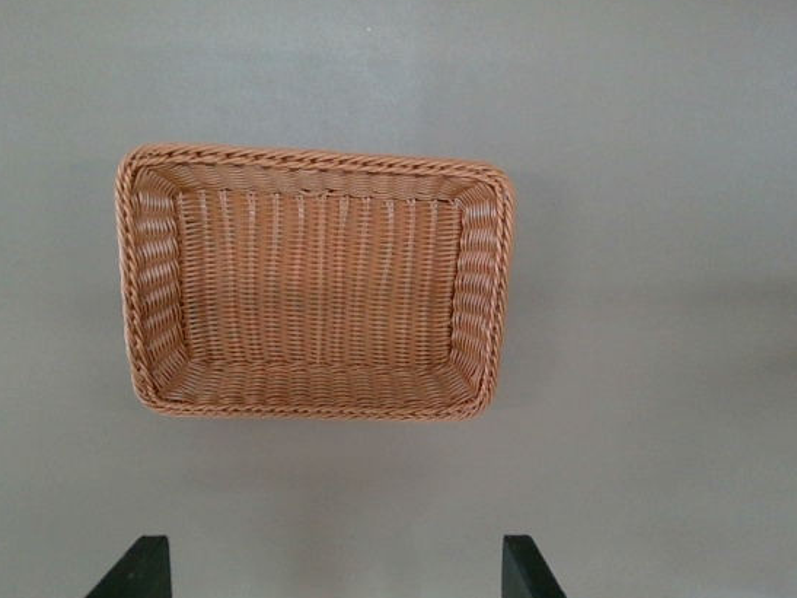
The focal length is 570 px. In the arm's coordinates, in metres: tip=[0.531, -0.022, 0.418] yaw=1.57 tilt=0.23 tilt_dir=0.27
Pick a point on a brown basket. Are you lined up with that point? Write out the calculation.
Brown basket: at (302, 283)
Going straight down, the gripper lands at: (334, 268)
Offset right in the picture: about -0.032 m
Offset up in the picture: about -0.014 m
Picture right, in the arm's axes = (cos(yaw), sin(yaw)) = (cos(1.57), sin(1.57)) = (0.001, 1.000)
Picture up, in the arm's axes = (-sin(yaw), cos(yaw)) = (-1.000, 0.001)
Move = offset right * picture right + offset up * picture up = -0.032 * (0.001, 1.000) + (-0.014) * (-1.000, 0.001) = (0.014, -0.032) m
Target = tip + move = (0.531, -0.022) + (0.014, -0.032) = (0.545, -0.054) m
Distance to move = sqrt(0.014^2 + (-0.032)^2) = 0.035 m
Lined up (within 0.02 m)? 0.035 >= 0.02, so no
